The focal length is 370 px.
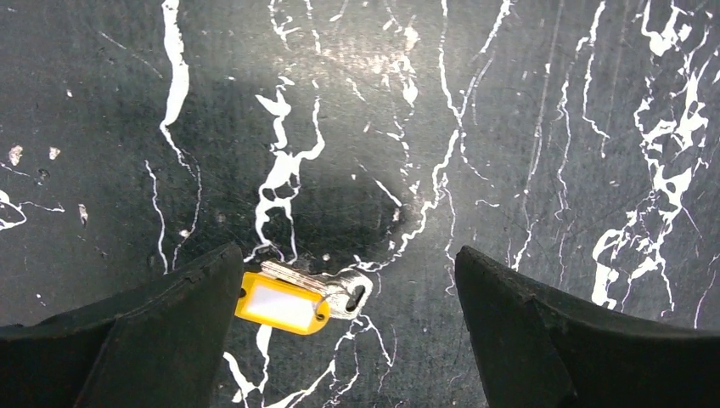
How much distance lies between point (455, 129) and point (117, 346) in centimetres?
14.8

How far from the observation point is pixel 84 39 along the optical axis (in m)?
0.126

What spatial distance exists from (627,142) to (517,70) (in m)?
0.080

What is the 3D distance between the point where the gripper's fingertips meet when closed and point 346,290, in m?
0.035

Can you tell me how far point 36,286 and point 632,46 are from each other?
0.936ft

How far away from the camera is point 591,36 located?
0.170 meters

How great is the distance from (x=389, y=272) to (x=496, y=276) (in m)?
0.079

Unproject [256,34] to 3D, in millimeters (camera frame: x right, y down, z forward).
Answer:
(-36, -65, 138)

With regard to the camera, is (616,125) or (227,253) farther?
(616,125)

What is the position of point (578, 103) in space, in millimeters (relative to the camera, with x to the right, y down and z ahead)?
(110, -51, 178)

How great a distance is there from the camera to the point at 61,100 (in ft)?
0.423

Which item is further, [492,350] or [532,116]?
[532,116]

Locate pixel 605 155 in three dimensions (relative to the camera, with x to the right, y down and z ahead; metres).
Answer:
(0.133, -0.027, 0.191)

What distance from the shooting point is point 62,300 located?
0.484 ft

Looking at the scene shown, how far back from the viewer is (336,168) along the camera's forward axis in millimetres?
159

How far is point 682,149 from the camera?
0.662ft

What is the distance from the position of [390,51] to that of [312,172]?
2.34 inches

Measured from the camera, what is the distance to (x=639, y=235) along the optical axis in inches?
8.36

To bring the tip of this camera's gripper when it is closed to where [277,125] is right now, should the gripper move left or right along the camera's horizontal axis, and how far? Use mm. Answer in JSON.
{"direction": "left", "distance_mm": 28}

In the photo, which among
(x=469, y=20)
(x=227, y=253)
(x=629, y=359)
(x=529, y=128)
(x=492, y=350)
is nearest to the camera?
(x=629, y=359)

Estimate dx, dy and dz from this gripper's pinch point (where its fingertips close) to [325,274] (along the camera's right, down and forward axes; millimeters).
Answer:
(-11, 14, 22)

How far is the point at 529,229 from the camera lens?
0.192 meters

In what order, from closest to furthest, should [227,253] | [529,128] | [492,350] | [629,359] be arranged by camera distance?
[629,359], [492,350], [227,253], [529,128]

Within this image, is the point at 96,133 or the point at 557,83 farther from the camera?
the point at 557,83

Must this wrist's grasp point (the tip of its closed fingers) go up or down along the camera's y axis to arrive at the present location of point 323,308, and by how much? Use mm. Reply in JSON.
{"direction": "down", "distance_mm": 30}

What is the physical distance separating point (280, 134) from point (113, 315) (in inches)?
3.66

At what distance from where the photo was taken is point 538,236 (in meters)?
0.195
